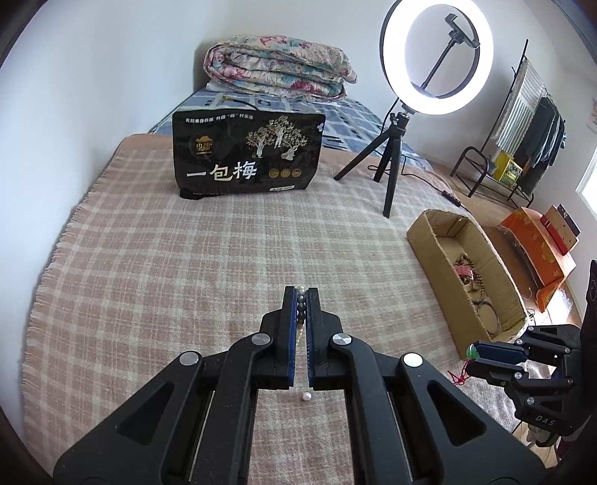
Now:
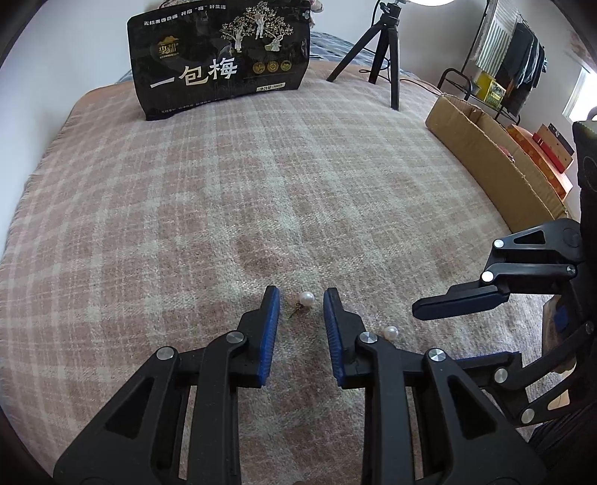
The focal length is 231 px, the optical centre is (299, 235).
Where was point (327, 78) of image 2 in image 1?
[335, 177]
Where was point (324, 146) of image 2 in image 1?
[305, 260]
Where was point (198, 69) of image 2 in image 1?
[225, 169]
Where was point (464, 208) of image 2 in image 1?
[405, 320]
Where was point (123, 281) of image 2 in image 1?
[156, 328]
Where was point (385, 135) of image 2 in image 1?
[360, 250]
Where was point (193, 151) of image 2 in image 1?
[212, 246]
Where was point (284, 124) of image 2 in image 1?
[282, 233]
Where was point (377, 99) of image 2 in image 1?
[372, 204]
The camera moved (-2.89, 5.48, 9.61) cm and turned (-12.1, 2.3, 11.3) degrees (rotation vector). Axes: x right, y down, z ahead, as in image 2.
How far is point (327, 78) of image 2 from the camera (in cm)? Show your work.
In image 1: (335, 177)
Lens distortion: too large to triangulate
Estimated depth ~ 35.4 cm
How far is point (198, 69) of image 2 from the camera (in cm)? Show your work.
In image 1: (225, 169)
Lens distortion: too large to triangulate
Estimated depth ~ 20.2 cm
